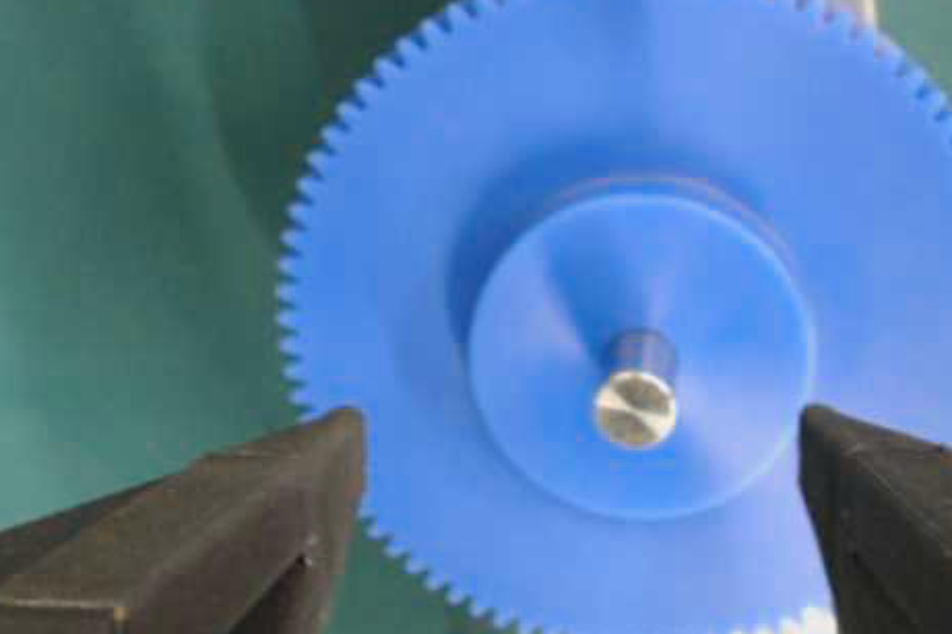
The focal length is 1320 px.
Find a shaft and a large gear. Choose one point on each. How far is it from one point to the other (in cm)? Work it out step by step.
Shaft: pixel (635, 409), depth ~ 19.9 cm
Large gear: pixel (643, 292), depth ~ 21.1 cm
Gap across the image ~ 1.9 cm
Depth gap = 21.1 - 19.9 = 1.2 cm
Total distance = sqrt(gap across the image**2 + depth gap**2) = sqrt(1.9**2 + 1.2**2) = 2.2 cm
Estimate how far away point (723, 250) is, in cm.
21.0
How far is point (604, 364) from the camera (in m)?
0.212
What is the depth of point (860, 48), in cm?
20.6
